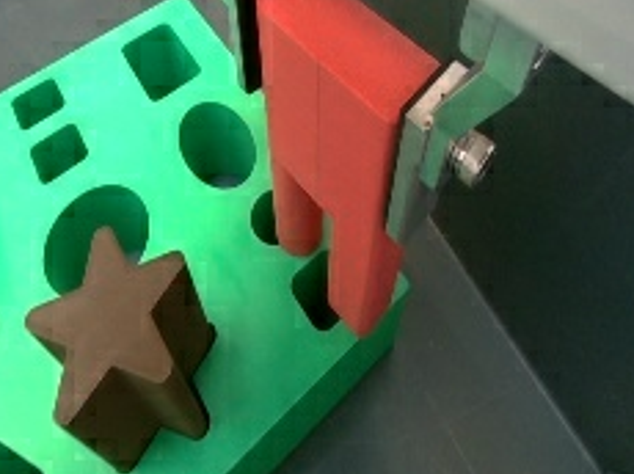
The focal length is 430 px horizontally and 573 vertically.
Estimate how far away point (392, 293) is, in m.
0.199
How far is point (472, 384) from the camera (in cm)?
22.8
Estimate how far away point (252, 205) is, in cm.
22.3
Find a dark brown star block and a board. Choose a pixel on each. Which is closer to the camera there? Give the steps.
Dark brown star block: at (119, 351), depth ≈ 13.6 cm
Board: at (130, 224), depth ≈ 25.2 cm
Compare the depths: 13.6 < 25.2
Closer to the camera: dark brown star block
